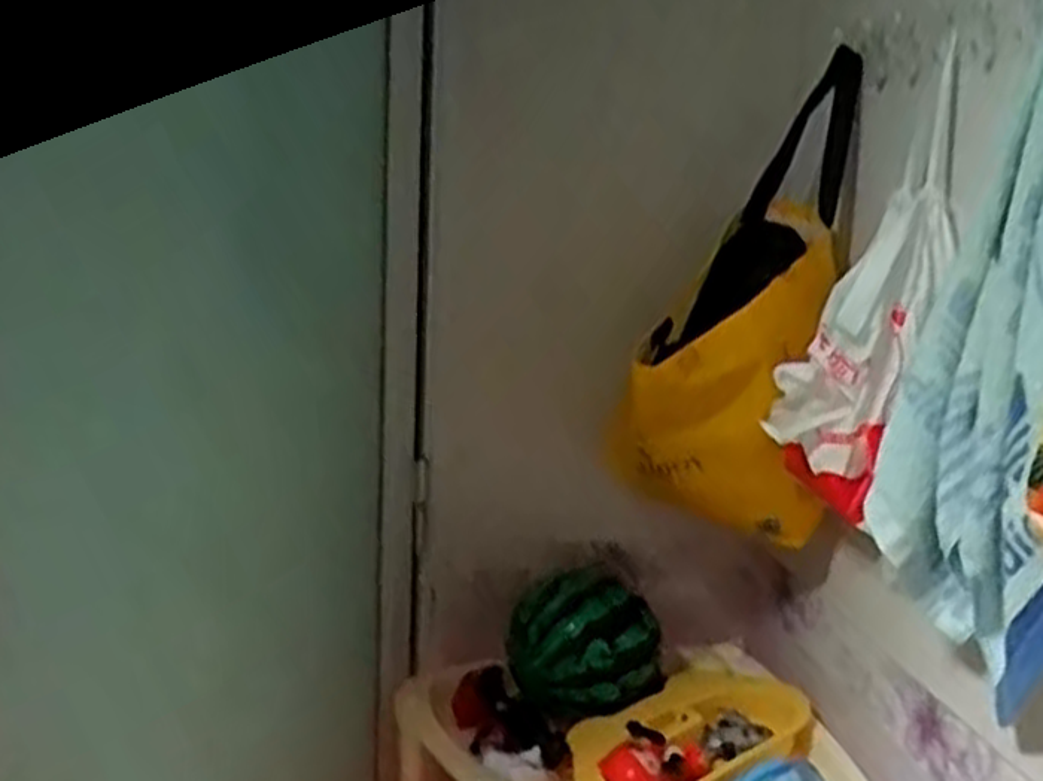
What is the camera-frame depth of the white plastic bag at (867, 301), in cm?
85.7
